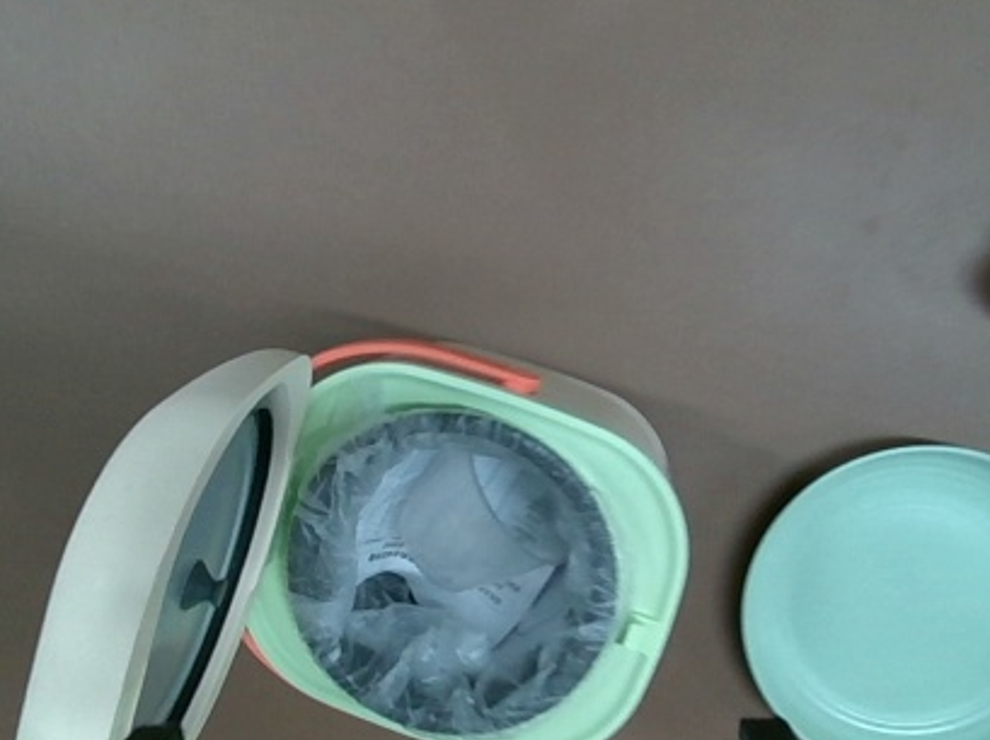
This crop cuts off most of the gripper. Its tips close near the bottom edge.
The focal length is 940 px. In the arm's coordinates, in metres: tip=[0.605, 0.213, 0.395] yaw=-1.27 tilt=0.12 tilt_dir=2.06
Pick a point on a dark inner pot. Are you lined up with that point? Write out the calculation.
Dark inner pot: pixel (449, 569)
Spot straight below the gripper: (581, 428)
Gap right in the image ~ -0.052 m
Gap up in the image ~ -0.054 m
Image right, in the arm's axes = (cos(yaw), sin(yaw)) = (cos(-1.27), sin(-1.27)) = (0.296, -0.955)
Image up, in the arm's axes = (-sin(yaw), cos(yaw)) = (0.955, 0.296)
Move = gap right * image right + gap up * image up = -0.052 * (0.296, -0.955) + (-0.054) * (0.955, 0.296) = (-0.067, 0.034) m
Goal = tip + move = (0.605, 0.213) + (-0.067, 0.034) = (0.538, 0.247) m
Distance to move = sqrt((-0.067)**2 + 0.034**2) = 0.075 m
Lined up (within 0.02 m)? 0.075 >= 0.02, so no
